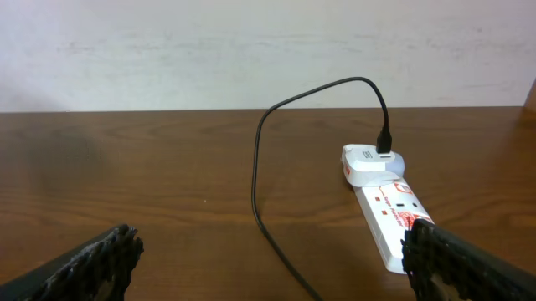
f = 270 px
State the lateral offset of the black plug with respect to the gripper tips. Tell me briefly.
5.7 inches to the right or so.
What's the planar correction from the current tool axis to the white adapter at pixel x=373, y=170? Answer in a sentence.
Go 5.0 inches to the right and 3.4 inches down.
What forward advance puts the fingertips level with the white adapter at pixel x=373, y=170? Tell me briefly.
Something like 8.5 inches.
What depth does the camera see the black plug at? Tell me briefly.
Somewhere near 13.3 inches.
